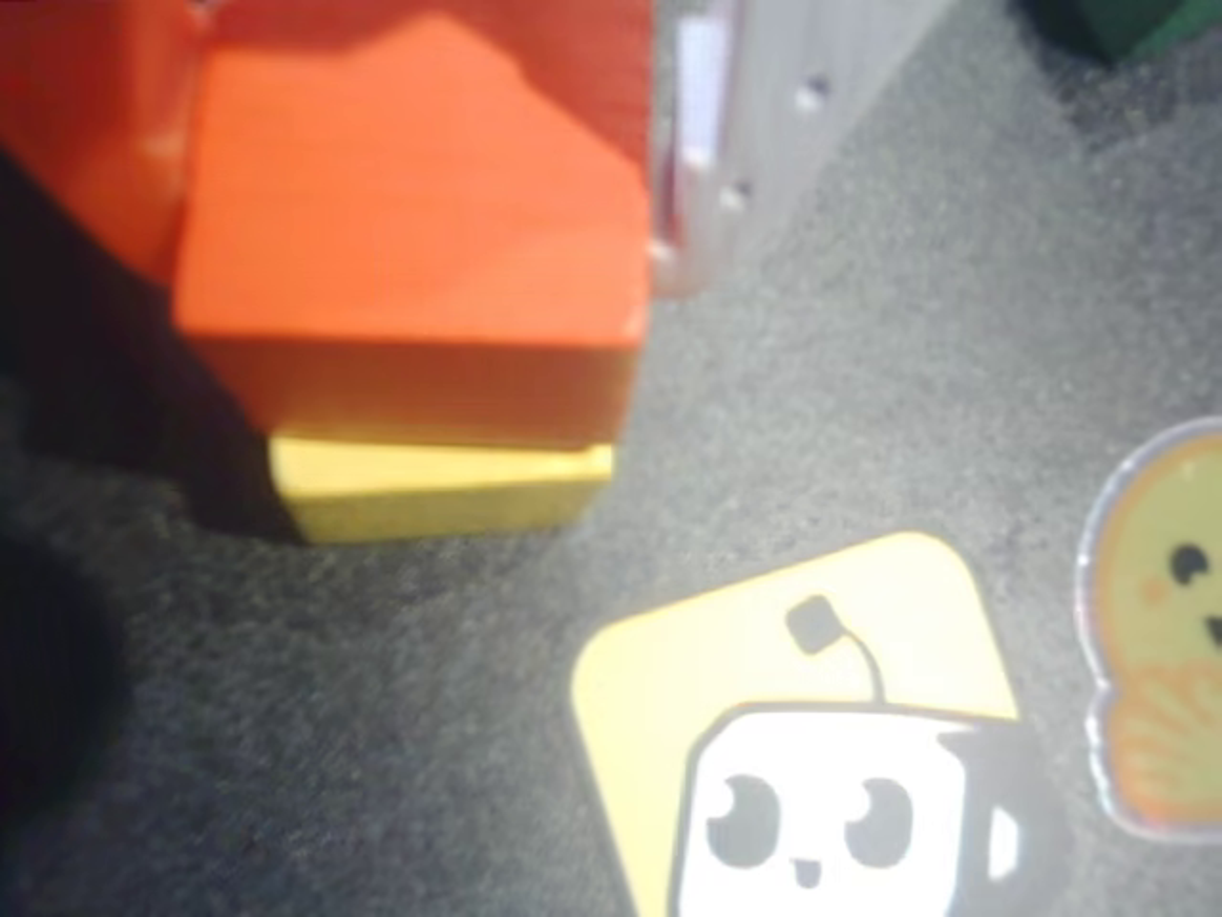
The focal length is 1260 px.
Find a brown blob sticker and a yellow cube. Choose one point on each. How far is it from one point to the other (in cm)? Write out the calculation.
Brown blob sticker: at (1163, 631), depth ≈ 11.6 cm
Yellow cube: at (440, 486), depth ≈ 9.5 cm
Difference in the image plane ≈ 6.6 cm
Depth difference = 11.6 - 9.5 = 2.1 cm
Distance = √(difference in the image plane² + depth difference²) = √(6.6² + 2.1²) = 6.9 cm
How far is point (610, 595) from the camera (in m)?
0.11
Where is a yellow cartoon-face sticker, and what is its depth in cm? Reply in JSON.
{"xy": [820, 746], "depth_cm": 11.1}
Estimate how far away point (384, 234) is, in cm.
7.9
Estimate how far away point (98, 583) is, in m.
0.10
